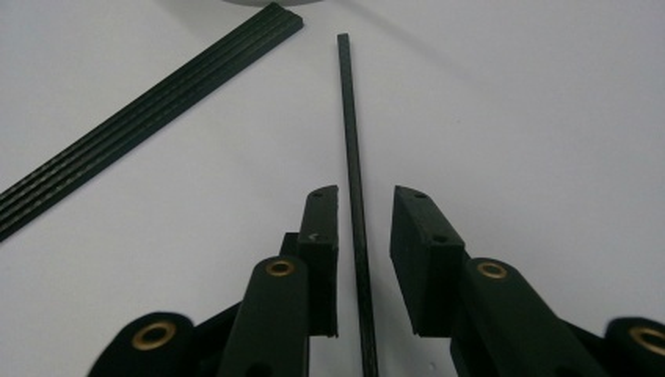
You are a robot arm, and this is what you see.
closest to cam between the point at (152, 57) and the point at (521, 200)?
The point at (521, 200).
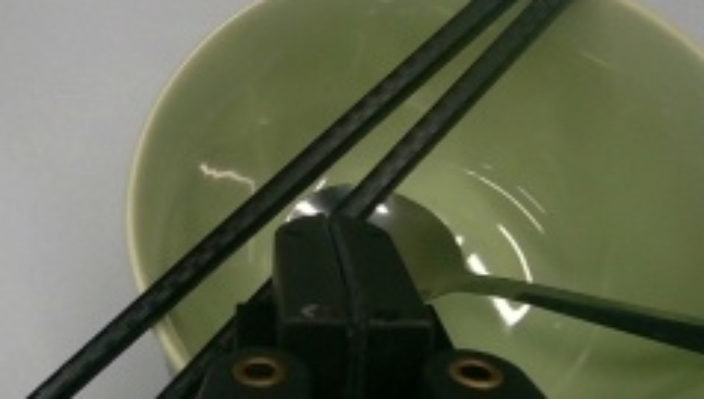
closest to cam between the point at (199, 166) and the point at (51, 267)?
The point at (199, 166).
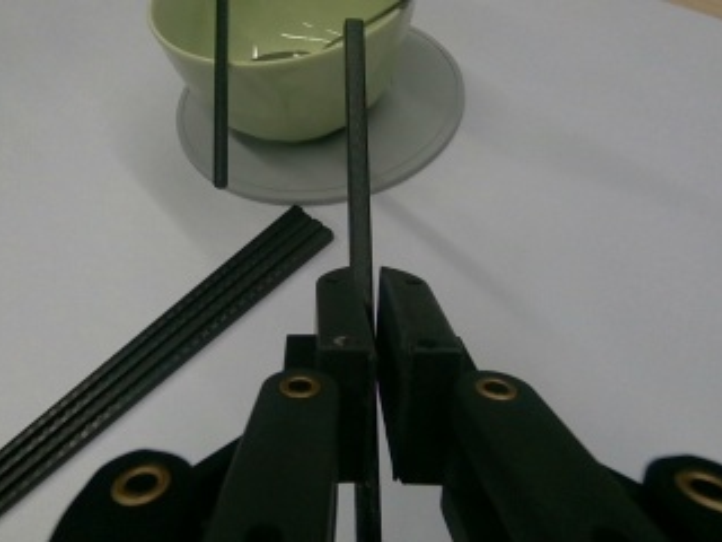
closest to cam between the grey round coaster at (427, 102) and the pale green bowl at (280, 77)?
The pale green bowl.
